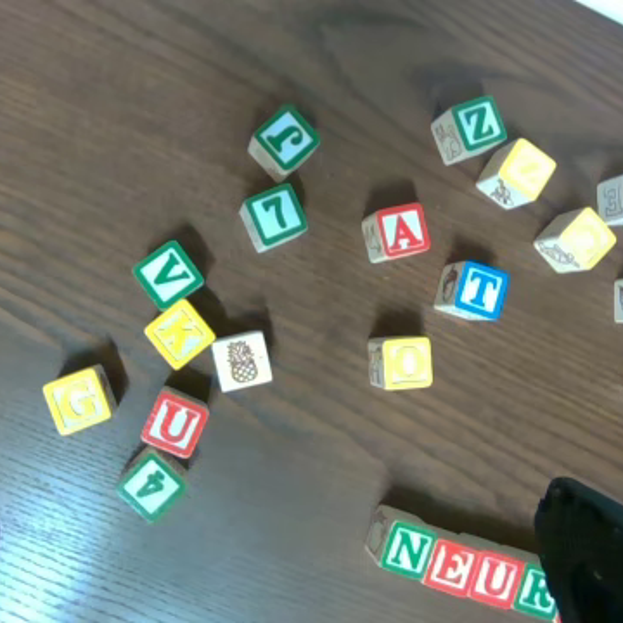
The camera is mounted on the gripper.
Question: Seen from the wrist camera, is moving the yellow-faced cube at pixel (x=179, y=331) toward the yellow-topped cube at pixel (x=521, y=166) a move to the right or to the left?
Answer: right

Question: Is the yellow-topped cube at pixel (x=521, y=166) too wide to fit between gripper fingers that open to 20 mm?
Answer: yep

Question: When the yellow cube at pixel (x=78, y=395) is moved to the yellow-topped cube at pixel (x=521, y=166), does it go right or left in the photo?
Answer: right

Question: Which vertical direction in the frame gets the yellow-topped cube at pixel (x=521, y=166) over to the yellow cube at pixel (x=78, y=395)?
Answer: down

